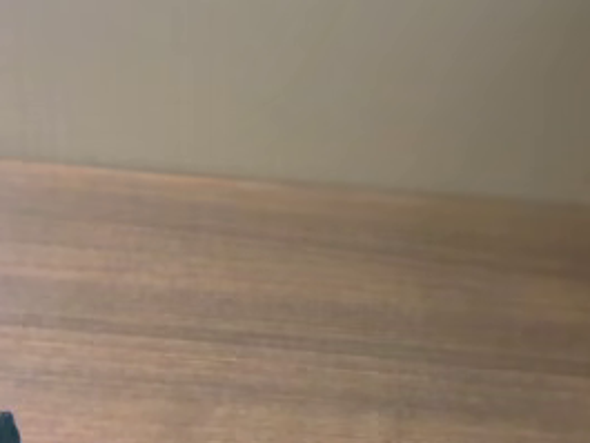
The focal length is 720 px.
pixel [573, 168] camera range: 62.9 centimetres
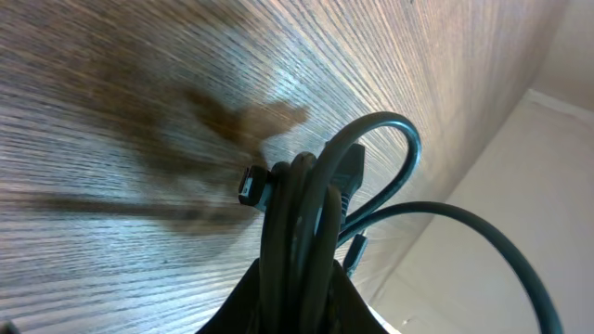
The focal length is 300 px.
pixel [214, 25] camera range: 9.4 centimetres
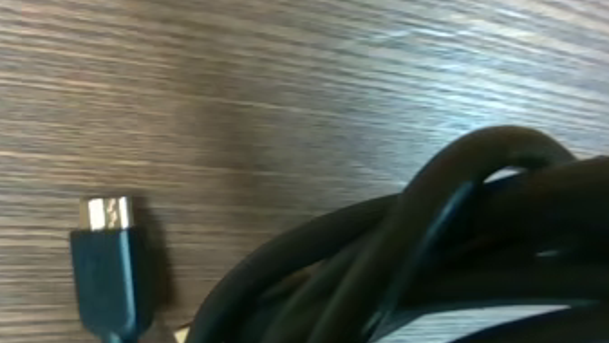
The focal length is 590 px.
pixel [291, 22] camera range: 12.7 centimetres
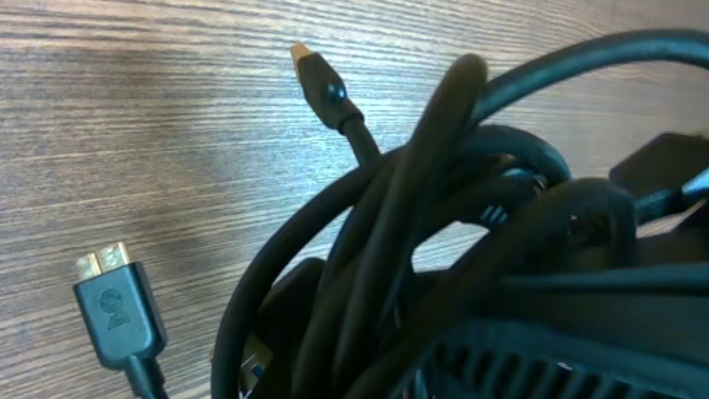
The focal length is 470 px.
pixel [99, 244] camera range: 14.9 centimetres
